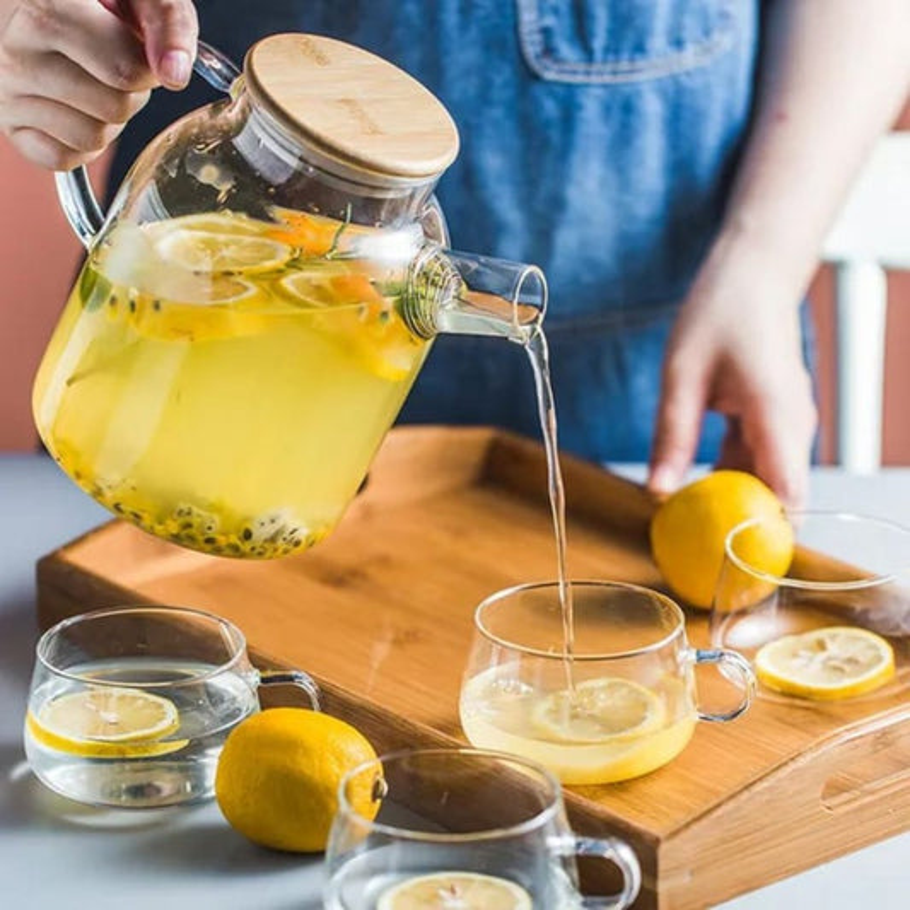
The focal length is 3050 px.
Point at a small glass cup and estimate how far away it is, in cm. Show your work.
Pixel: (461, 837)
Edge pixels: (335, 823), (632, 854)
Size in pixels = √((632 − 335)² + (854 − 823)²) = 299 px
Physical size ≈ 10.5 cm
Depth = focal length × physical size / size in pixels = 3050 × 10.5 / 299 = 107.1 cm
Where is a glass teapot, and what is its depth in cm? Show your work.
Pixel: (265, 301)
Edge pixels: (132, 521), (398, 70)
Size in pixels = √((398 − 132)² + (521 − 70)²) = 524 px
Physical size ≈ 20.1 cm
Depth = focal length × physical size / size in pixels = 3050 × 20.1 / 524 = 117.0 cm
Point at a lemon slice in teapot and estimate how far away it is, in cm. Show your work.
Pixel: (219, 246)
Edge pixels: (156, 238), (291, 255)
Size in pixels = √((291 − 156)² + (255 − 238)²) = 136 px
Physical size ≈ 5.2 cm
Depth = focal length × physical size / size in pixels = 3050 × 5.2 / 136 = 116.6 cm
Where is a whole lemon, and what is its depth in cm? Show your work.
Pixel: (289, 777)
Edge pixels: (226, 818), (357, 731)
Size in pixels = √((357 − 226)² + (818 − 731)²) = 157 px
Physical size ≈ 6.0 cm
Depth = focal length × physical size / size in pixels = 3050 × 6.0 / 157 = 116.6 cm
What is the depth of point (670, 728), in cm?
119.6
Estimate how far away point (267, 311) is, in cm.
114.7
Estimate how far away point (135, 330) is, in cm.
116.4
